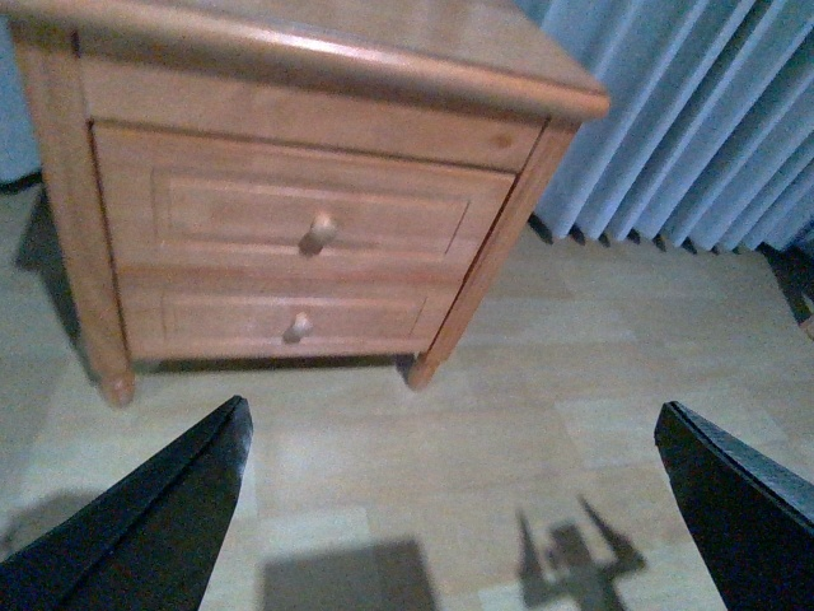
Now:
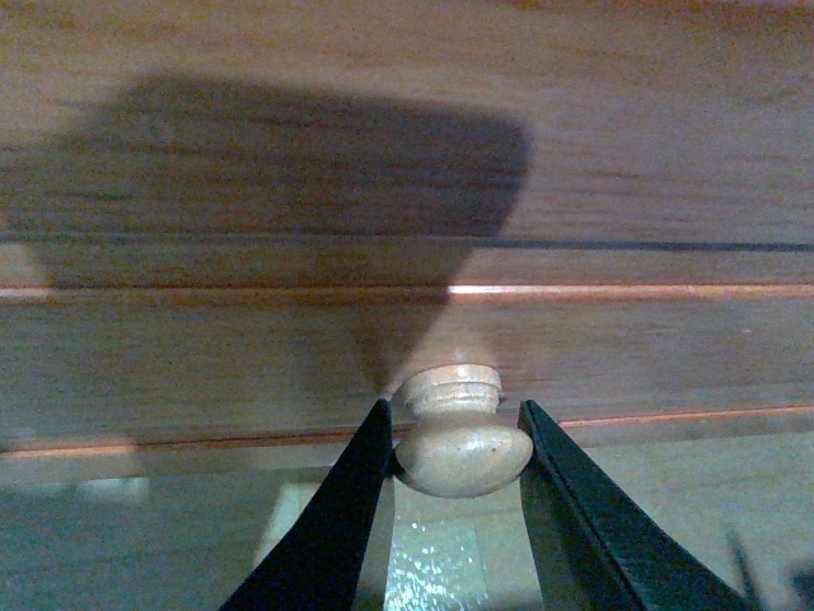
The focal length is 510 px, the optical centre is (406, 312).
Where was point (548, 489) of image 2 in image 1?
on the gripper
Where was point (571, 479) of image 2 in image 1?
on the gripper
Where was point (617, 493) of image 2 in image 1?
on the gripper
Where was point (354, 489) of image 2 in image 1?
on the gripper
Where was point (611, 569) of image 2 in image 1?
on the gripper
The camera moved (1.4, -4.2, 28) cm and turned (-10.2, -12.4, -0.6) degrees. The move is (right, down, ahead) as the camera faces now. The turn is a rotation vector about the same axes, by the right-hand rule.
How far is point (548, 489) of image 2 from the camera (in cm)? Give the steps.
Match in image 1: it moves with the camera, so can't triangulate
Depth by eye ~ 7.7 cm
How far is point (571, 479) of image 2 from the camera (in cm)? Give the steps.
Match in image 1: it moves with the camera, so can't triangulate
Depth by eye ~ 7.5 cm
